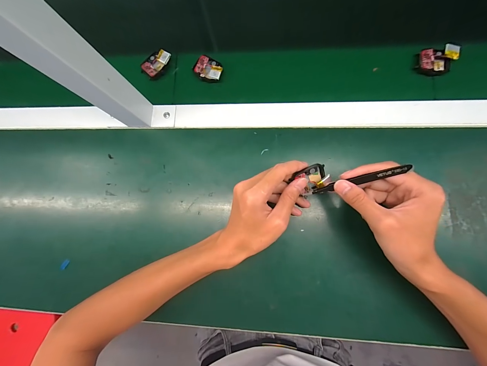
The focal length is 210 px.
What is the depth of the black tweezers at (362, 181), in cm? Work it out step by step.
Opposite edges: (312, 191), (412, 167)
True size parallel to the image plane ≈ 12.2 cm
Size in pixels = √((412 − 312)² + (191 − 167)²) = 103 px
Distance from the camera = focal length × true size / size in pixels = 210 × 12.2 / 103 = 24.9 cm
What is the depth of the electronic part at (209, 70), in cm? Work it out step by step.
Opposite edges: (194, 64), (220, 78)
True size parallel to the image plane ≈ 4.9 cm
Size in pixels = √((220 − 194)² + (78 − 64)²) = 30 px
Distance from the camera = focal length × true size / size in pixels = 210 × 4.9 / 30 = 34.3 cm
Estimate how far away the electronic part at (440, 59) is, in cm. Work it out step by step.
Opposite edges: (415, 67), (460, 55)
True size parallel to the image plane ≈ 7.0 cm
Size in pixels = √((460 − 415)² + (67 − 55)²) = 47 px
Distance from the camera = focal length × true size / size in pixels = 210 × 7.0 / 47 = 31.3 cm
